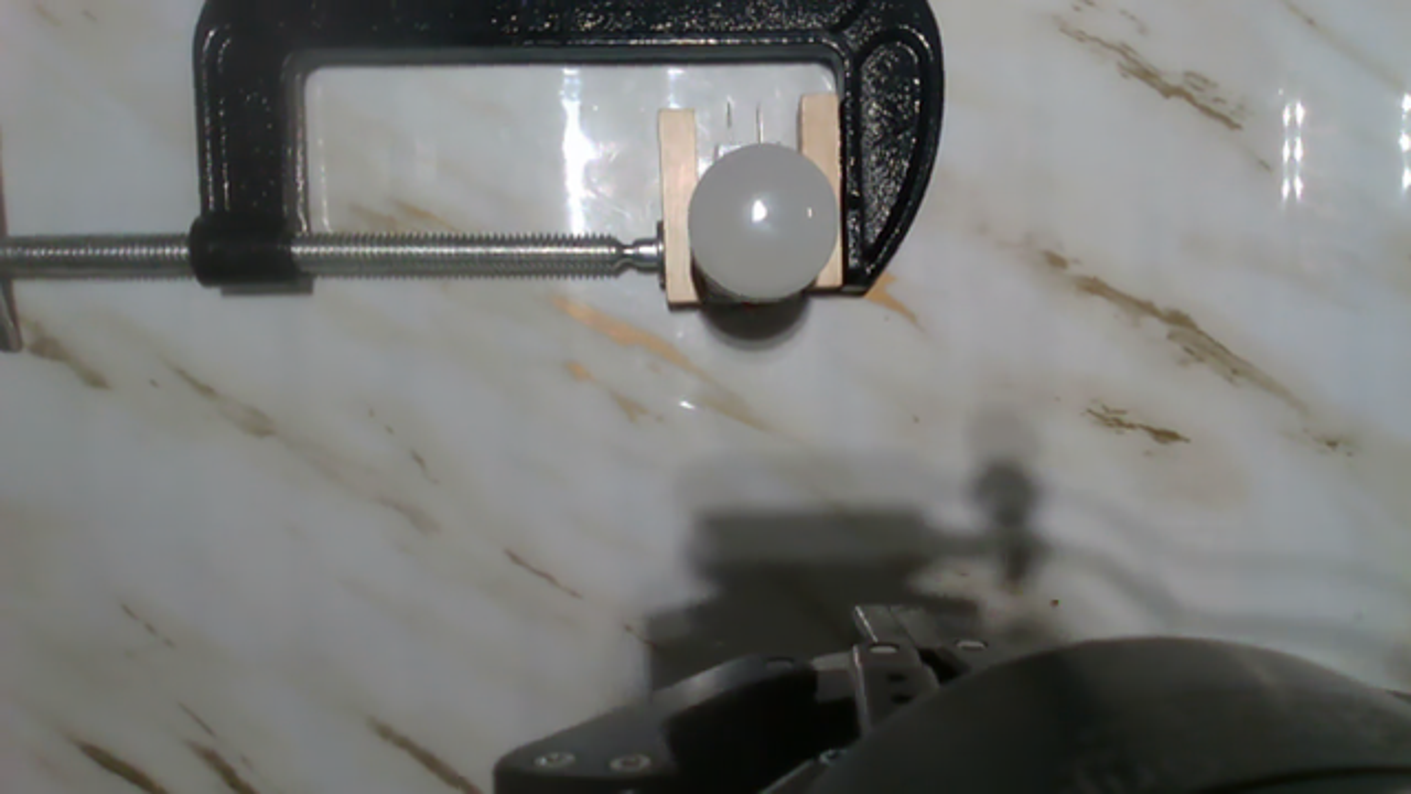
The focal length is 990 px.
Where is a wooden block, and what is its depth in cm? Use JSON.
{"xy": [677, 120], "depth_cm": 39.4}
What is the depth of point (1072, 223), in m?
0.421
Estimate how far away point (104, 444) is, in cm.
41.4
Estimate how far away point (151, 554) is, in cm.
41.8
